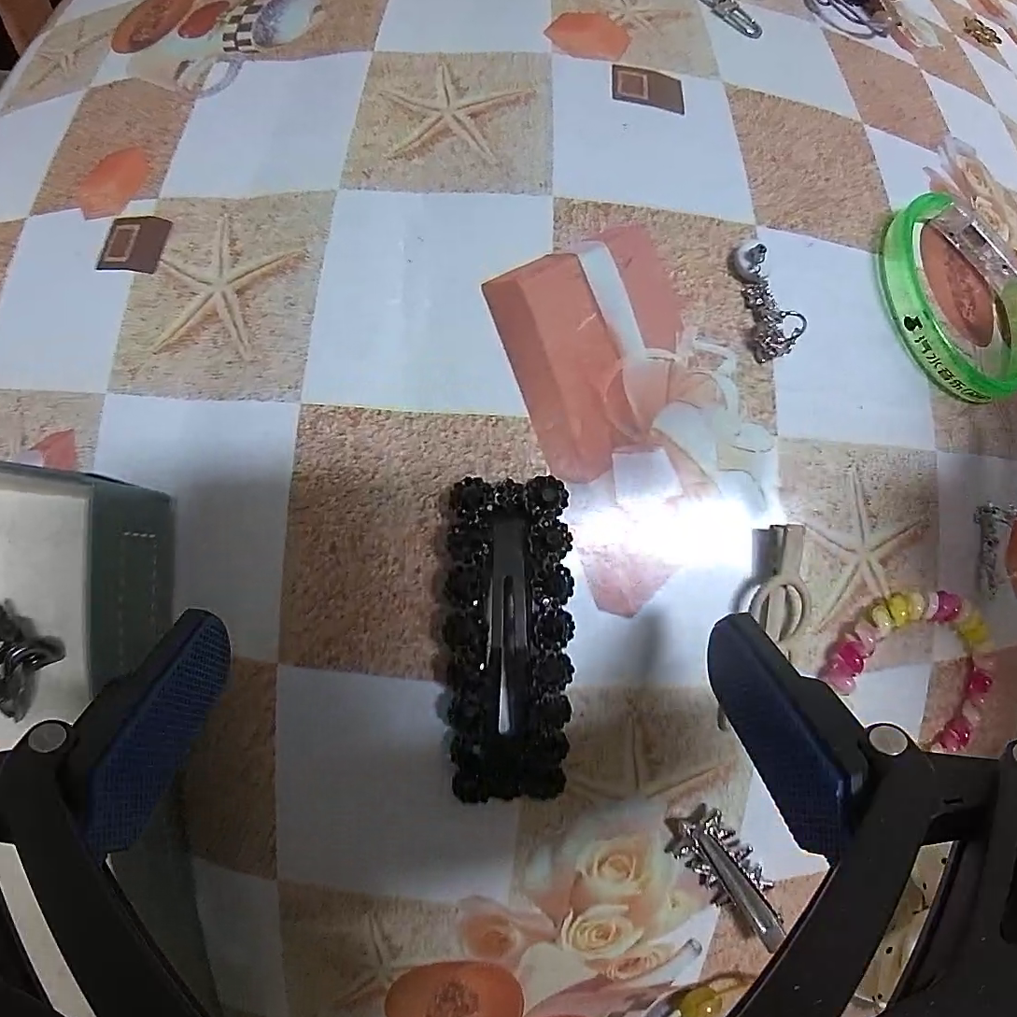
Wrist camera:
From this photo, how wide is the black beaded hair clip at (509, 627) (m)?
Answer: 0.029 m
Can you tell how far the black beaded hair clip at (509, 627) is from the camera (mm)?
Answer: 128 mm
